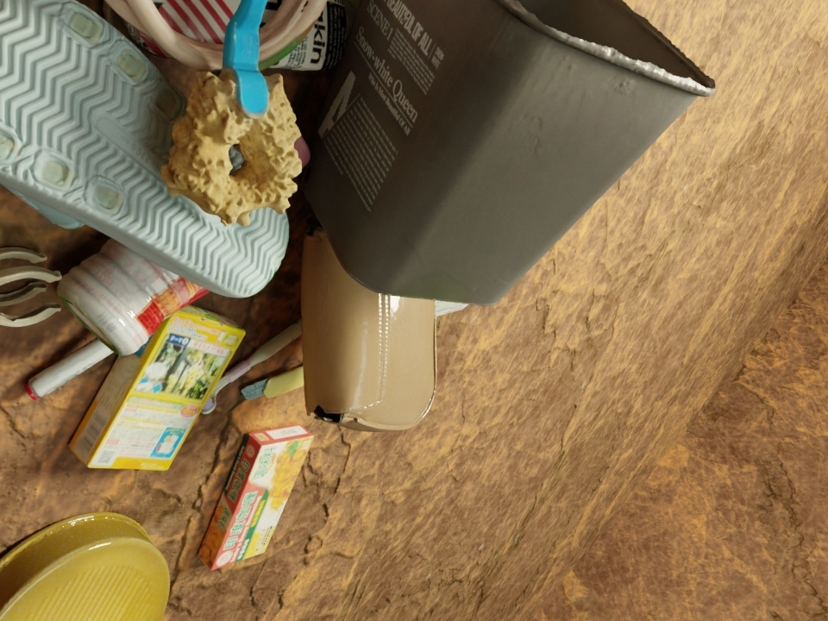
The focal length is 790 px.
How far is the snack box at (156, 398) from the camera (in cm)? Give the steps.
Opposite edges: (202, 308), (111, 468)
Actual span ~ 14.6 cm
Span in pixels = sqrt((202 - 111)**2 + (468 - 308)**2) = 184 px
Depth = focal length * actual span / span in pixels = 790 * 14.6 / 184 = 62.7 cm
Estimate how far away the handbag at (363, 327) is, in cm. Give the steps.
Opposite edges: (324, 231), (324, 421)
Actual span ~ 16.6 cm
Span in pixels = 421 - 231 = 190 px
Depth = focal length * actual span / span in pixels = 790 * 16.6 / 190 = 69.0 cm
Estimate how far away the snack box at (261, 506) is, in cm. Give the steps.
Opposite edges: (281, 427), (226, 565)
Actual span ~ 15.3 cm
Span in pixels = sqrt((281 - 226)**2 + (565 - 427)**2) = 149 px
Depth = focal length * actual span / span in pixels = 790 * 15.3 / 149 = 81.1 cm
